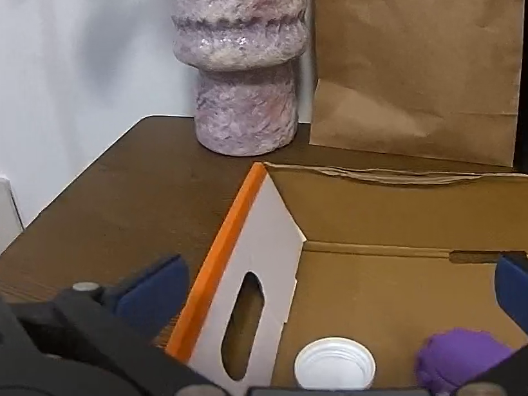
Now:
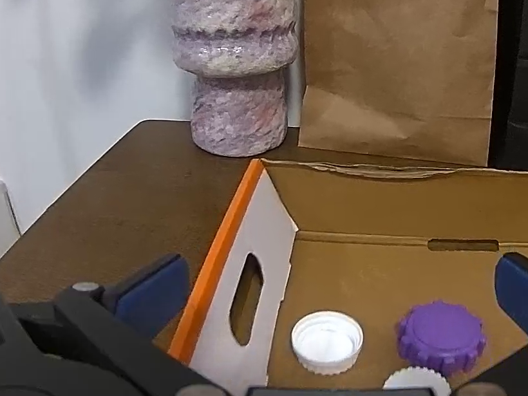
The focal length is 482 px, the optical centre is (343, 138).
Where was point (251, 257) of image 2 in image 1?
[250, 275]
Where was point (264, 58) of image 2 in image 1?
[271, 50]
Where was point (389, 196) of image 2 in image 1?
[407, 203]
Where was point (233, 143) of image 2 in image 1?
[239, 141]
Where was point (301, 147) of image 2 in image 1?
[312, 145]
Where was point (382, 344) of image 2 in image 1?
[397, 375]
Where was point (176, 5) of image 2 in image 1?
out of view
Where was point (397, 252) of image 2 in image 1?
[415, 265]
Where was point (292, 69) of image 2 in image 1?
[302, 62]
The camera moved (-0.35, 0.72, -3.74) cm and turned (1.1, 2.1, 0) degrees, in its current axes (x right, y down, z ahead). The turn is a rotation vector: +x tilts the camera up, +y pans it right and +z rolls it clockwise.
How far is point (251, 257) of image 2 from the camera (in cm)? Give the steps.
Same point in image 1: (250, 275)
Lens distortion: too large to triangulate
Depth by eye: about 28.2 cm
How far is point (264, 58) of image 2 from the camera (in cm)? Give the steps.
Same point in image 1: (271, 50)
Lens distortion: small
Corrected for the turn = (271, 50) rotated by (-1.1, -2.1, 0) degrees = (253, 59)
Parallax in x = 253 - 264 = -11 px
Pixels from centre = 253 - 343 = -90 px
Depth = (focal length * move right - pixels from centre * move ahead) / parallax = (482 * (-0.35) - (-90) * (-3.74)) / (-11) = (-168.7 - 336.6) / (-11) = -505.3 / (-11) = 45.9 cm
